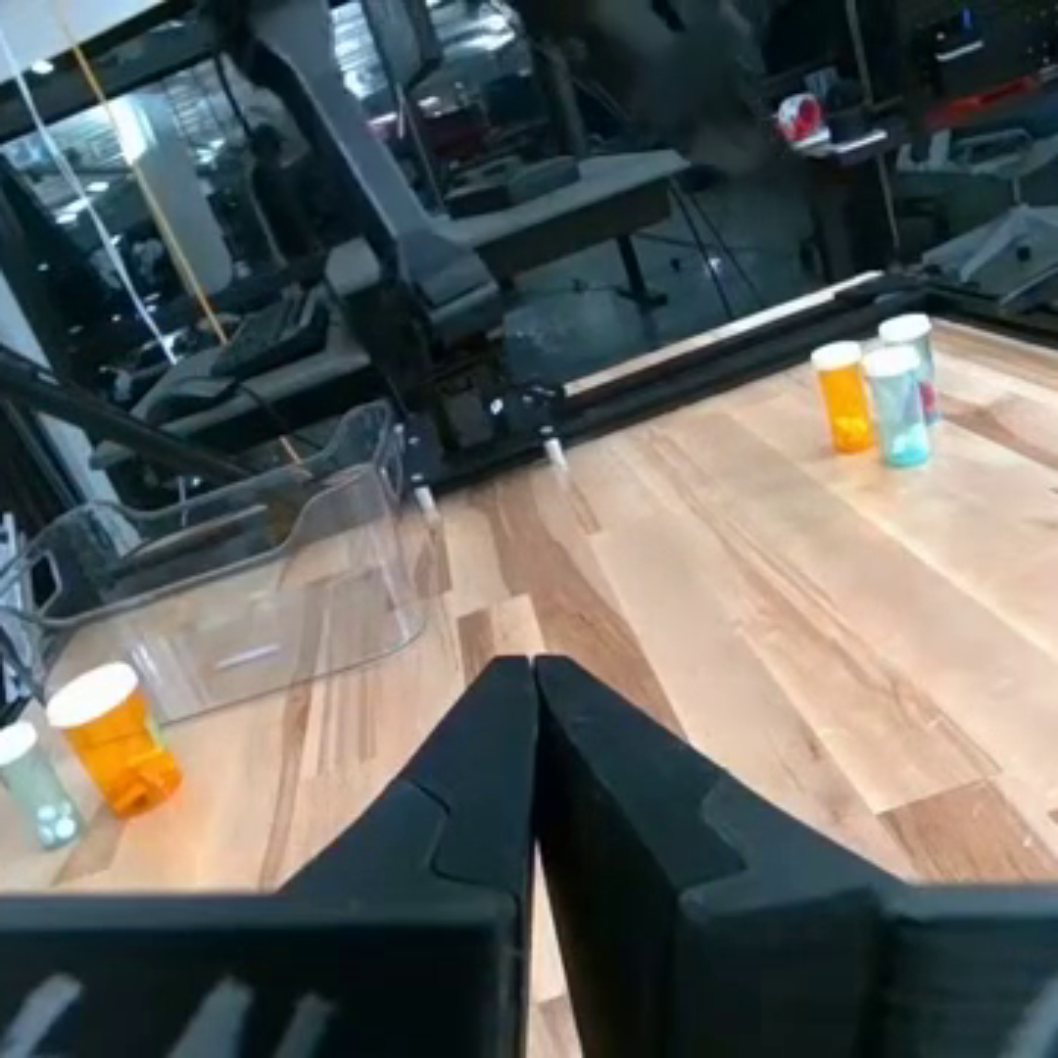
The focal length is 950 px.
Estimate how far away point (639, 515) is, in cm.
59.7
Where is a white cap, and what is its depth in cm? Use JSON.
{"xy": [839, 354], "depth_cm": 58.1}
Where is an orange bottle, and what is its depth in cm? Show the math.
Location: (101, 706)
Endpoints: (83, 677), (149, 809)
Apparent size = √((149 - 83)² + (809 - 677)²) = 148 px
Physical size ≈ 7.5 cm
Depth = focal length × physical size / apparent size = 950 × 7.5 / 148 = 48.1 cm
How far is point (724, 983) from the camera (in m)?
0.051
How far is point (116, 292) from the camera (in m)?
3.773
